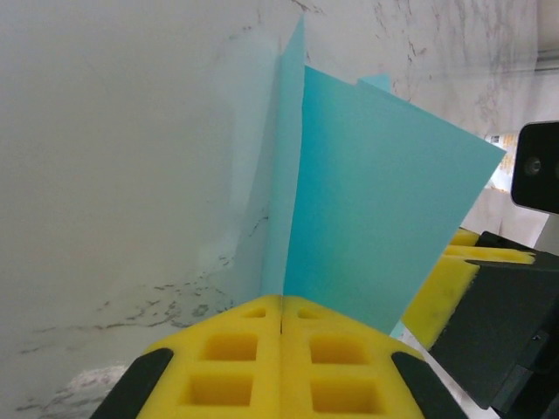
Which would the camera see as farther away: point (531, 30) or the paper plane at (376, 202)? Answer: Point (531, 30) is deeper.
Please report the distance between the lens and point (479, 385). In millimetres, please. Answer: It's about 123 millimeters away.
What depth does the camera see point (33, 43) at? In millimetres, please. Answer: 64 millimeters.
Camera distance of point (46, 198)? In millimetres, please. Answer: Looks like 69 millimeters.
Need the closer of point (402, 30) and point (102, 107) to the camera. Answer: I'd say point (102, 107).
